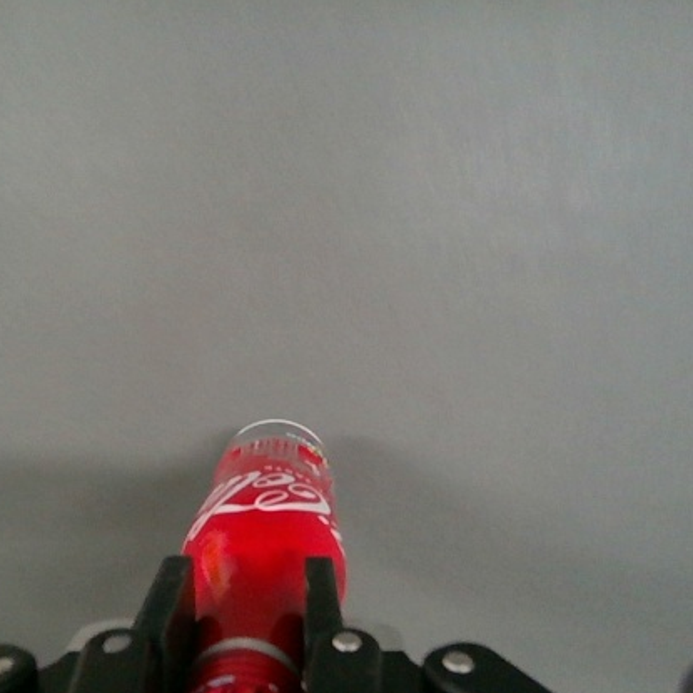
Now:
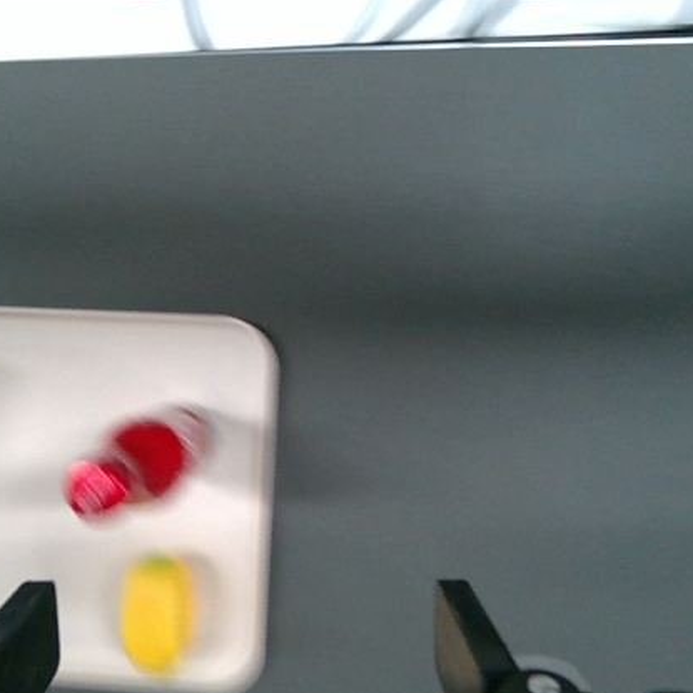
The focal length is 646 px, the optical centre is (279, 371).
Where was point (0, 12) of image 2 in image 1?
out of view
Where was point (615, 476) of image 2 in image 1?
[445, 55]
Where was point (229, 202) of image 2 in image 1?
out of view
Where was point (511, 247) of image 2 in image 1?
out of view
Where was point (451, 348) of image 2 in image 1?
out of view
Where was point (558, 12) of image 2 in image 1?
out of view
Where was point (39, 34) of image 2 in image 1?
out of view
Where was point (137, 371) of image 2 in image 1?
out of view
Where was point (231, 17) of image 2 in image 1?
out of view
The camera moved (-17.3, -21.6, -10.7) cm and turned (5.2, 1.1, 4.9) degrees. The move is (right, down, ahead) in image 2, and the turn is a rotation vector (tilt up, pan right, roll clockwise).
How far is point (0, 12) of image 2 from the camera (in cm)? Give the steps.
In image 1: out of view, so can't triangulate
Depth by eye ≈ 48.4 cm
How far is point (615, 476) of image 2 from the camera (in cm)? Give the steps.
In image 1: (445, 55)
Lens distortion: small
Without the rotation = (445, 55) rotated by (-5.2, -1.1, -4.9) degrees = (402, 114)
Shift in y = 114 − 476 = -362 px
Pixels from centre = 114 − 371 = -257 px
Depth = (focal length × move down − pixels from centre × move ahead) ÷ shift = (646 × (-21.6) − (-257) × (-10.7)) ÷ (-362) = (-13953.6 − 2749.9) ÷ (-362) = -16703.5 ÷ (-362) = 46.1 cm
